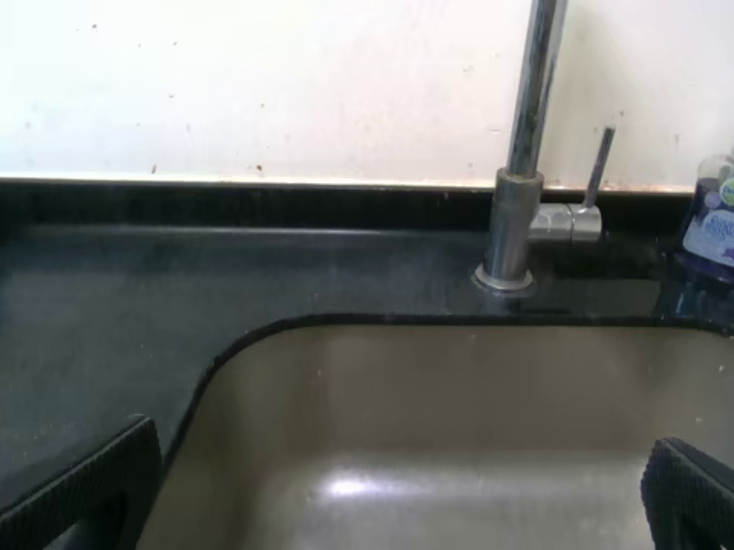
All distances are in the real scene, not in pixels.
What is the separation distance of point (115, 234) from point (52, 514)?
0.475m

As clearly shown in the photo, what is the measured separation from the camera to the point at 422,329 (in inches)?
15.46

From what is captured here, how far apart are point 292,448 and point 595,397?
26.7 cm

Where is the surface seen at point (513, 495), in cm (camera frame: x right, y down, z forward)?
(13.5, 20.5, 45.2)

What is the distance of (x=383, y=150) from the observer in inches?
18.66

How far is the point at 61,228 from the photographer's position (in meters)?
0.502

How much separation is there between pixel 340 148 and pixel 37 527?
0.434 m

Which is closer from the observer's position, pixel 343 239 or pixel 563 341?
pixel 563 341

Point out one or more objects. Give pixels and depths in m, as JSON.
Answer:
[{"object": "tap", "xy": [526, 138], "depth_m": 0.360}]

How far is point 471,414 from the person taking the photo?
1.428 feet

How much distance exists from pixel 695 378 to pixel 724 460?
0.075 meters

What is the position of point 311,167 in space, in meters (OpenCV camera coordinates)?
(-0.052, -0.103, 0.485)

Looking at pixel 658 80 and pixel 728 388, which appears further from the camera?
pixel 658 80

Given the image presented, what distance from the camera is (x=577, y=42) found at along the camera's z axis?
42.3 cm

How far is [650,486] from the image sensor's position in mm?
92

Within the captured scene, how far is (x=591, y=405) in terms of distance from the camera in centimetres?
42.7

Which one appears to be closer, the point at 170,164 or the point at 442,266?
the point at 442,266

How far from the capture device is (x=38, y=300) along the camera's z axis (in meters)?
0.410
